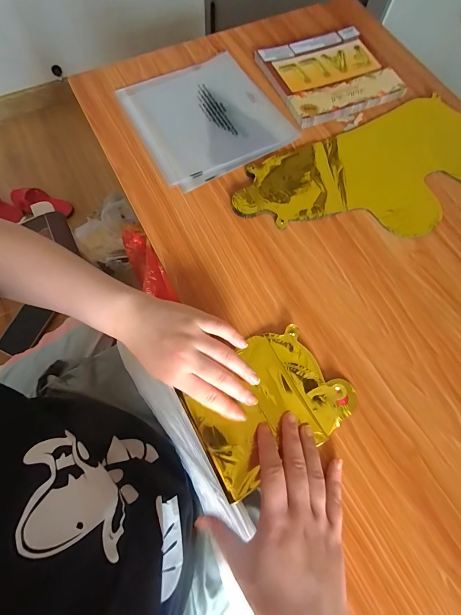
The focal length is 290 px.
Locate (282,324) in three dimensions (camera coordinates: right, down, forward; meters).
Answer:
(0.061, 0.020, 0.343)

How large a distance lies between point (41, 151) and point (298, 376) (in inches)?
71.62

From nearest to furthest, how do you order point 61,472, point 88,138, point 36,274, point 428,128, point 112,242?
1. point 61,472
2. point 36,274
3. point 428,128
4. point 112,242
5. point 88,138

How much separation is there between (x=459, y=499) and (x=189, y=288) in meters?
0.356

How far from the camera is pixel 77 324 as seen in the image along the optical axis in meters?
0.605

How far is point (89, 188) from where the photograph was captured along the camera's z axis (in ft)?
5.569

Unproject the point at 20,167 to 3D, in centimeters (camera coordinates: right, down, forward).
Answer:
(-110.2, -73.6, 152.8)

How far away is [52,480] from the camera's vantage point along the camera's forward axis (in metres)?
0.249

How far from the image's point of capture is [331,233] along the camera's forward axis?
384mm

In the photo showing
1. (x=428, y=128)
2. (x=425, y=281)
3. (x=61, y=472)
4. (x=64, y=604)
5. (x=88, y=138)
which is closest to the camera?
(x=64, y=604)

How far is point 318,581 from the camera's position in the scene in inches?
8.91

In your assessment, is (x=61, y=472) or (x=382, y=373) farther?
(x=382, y=373)

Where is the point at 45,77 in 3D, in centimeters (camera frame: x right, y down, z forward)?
(-87.2, -108.3, 136.7)

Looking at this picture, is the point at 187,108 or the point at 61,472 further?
the point at 187,108

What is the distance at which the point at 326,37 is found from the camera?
0.486 meters

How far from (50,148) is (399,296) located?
1.819 metres

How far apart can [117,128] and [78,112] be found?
4.441ft

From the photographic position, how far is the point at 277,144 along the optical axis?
42.5 centimetres

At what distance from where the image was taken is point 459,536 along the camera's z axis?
0.279 metres

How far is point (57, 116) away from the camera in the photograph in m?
1.420

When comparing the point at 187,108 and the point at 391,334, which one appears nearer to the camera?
the point at 391,334

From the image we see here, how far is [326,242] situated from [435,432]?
0.245 metres

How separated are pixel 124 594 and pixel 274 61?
0.687m
